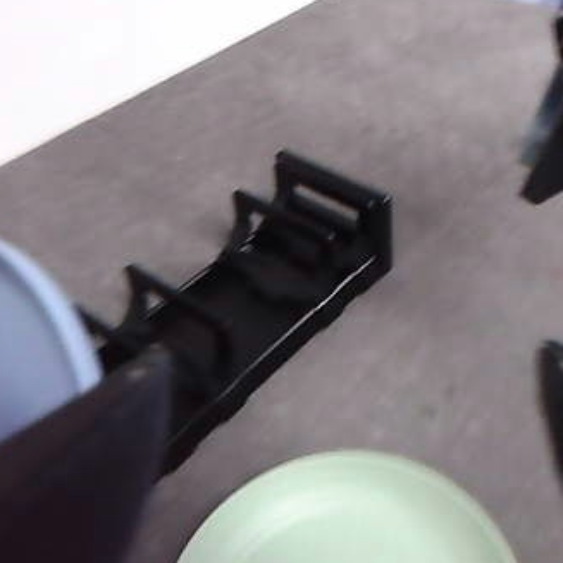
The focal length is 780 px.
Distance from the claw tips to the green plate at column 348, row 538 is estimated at 38.9 centimeters.
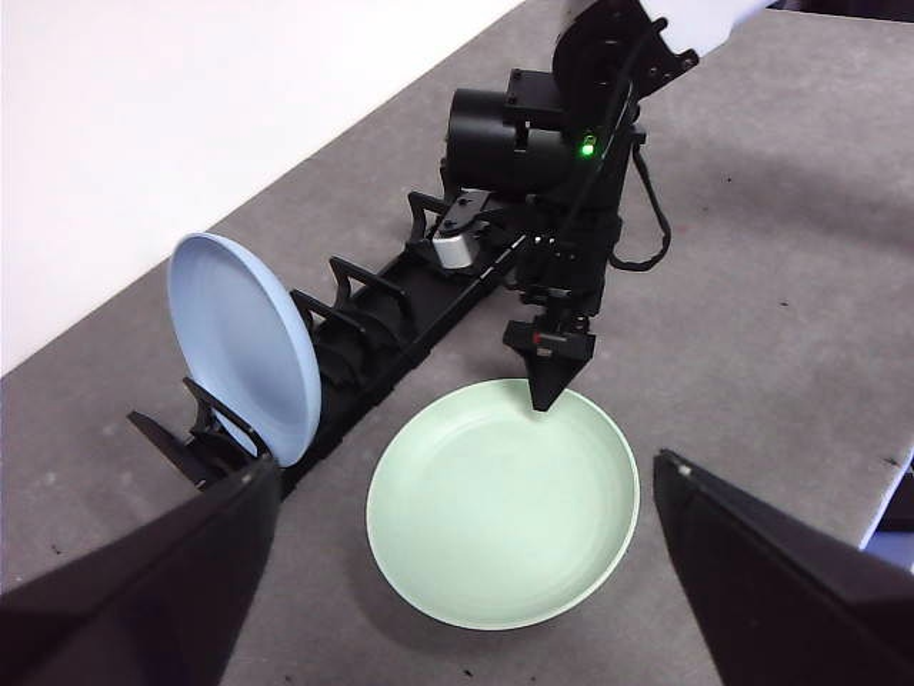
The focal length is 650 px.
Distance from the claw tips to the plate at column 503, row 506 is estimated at 37.2 centimeters.
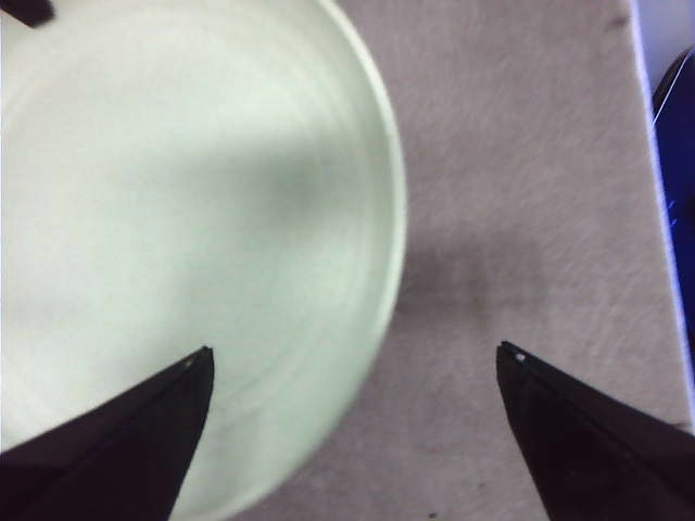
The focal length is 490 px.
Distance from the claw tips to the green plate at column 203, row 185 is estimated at 11.0 centimeters.
